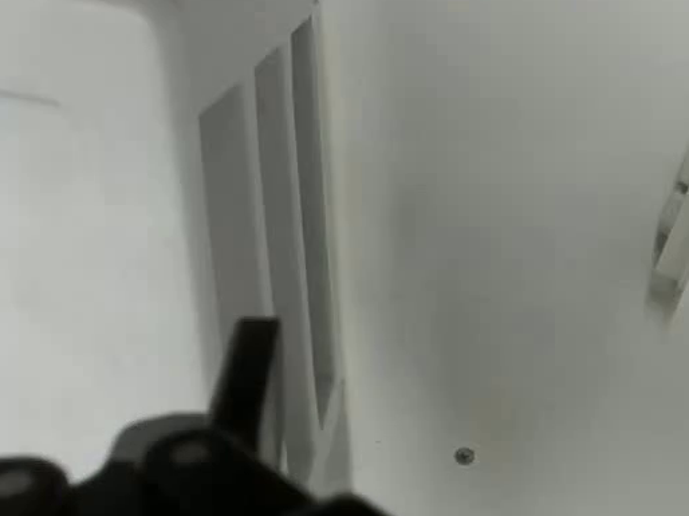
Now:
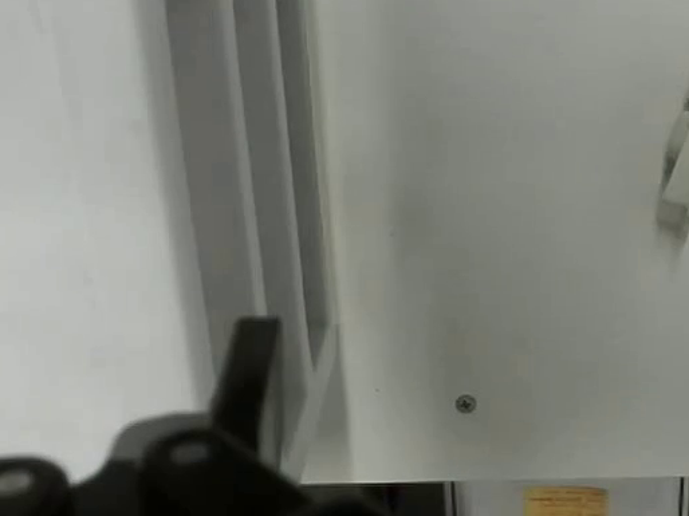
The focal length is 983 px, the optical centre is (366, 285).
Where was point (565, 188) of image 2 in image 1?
[560, 257]
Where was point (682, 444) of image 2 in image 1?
[671, 494]
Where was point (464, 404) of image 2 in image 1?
[462, 456]
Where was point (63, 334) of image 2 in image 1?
[95, 423]
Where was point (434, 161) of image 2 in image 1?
[437, 230]
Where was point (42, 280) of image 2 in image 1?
[77, 375]
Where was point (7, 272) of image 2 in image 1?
[45, 367]
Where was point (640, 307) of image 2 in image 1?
[631, 370]
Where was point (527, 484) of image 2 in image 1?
out of view
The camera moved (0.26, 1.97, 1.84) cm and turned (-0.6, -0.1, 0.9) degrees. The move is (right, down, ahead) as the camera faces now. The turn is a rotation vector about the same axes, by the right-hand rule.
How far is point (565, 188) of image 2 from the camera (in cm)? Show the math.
Same point in image 1: (560, 257)
Lens distortion: small
With the camera's turn undone = (560, 257) rotated by (0.6, 0.1, -0.9) degrees = (561, 244)
Shift in y = 244 - 188 = 56 px
Pixels from centre = 244 - 285 = -41 px
Depth = (focal length * move down - pixels from centre * move ahead) / shift = (983 * 1.97 - (-41) * 1.84) / 56 = (1936.51 - (-75.44)) / 56 = 2011.95 / 56 = 35.9 cm
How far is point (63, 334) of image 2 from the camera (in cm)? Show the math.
Same point in image 1: (95, 423)
Lens distortion: small
With the camera's turn undone = (95, 423) rotated by (0.6, 0.1, -0.9) degrees = (99, 417)
Shift in y = 417 - 334 = 83 px
Pixels from centre = 417 - 285 = 132 px
Depth = (focal length * move down - pixels from centre * move ahead) / shift = (983 * 1.97 - 132 * 1.84) / 83 = (1936.51 - 242.88) / 83 = 1693.63 / 83 = 20.4 cm
